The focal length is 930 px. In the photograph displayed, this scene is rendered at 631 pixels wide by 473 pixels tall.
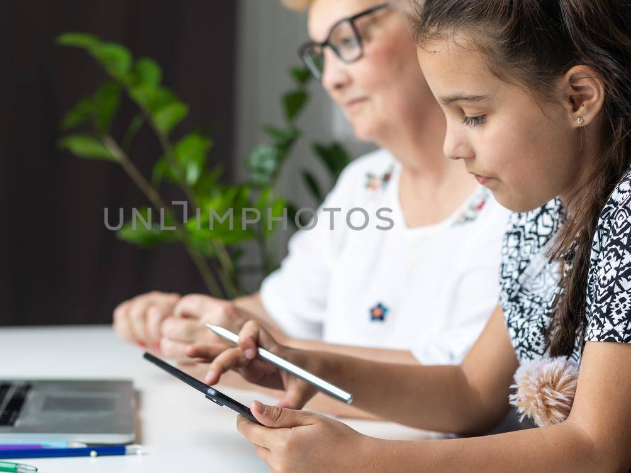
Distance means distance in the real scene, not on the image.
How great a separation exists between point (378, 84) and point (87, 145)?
0.80m

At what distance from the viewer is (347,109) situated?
5.28 ft

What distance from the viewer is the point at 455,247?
4.66 ft

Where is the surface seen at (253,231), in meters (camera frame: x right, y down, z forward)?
(-0.15, -0.01, 2.21)

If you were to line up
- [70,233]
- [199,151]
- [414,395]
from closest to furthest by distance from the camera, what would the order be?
1. [414,395]
2. [199,151]
3. [70,233]

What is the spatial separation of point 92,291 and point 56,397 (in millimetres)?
1336

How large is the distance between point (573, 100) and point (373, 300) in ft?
2.26

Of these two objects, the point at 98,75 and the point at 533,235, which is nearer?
the point at 533,235

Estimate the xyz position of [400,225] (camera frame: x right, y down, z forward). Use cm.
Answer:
(14, -2, 155)

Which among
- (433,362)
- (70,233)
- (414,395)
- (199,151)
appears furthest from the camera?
(70,233)

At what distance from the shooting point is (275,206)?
198 cm

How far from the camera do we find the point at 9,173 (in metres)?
2.26

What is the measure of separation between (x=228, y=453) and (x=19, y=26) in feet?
5.37

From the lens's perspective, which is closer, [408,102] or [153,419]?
[153,419]

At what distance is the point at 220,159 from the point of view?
256 cm

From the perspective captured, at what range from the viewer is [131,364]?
1.38 m

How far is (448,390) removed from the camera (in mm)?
1052

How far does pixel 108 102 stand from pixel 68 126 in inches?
7.8

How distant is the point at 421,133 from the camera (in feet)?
5.03

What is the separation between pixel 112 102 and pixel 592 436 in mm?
1519

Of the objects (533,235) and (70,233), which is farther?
(70,233)

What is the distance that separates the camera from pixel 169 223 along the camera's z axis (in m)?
2.34

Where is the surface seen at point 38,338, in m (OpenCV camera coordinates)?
(-0.47, 0.17, 1.57)
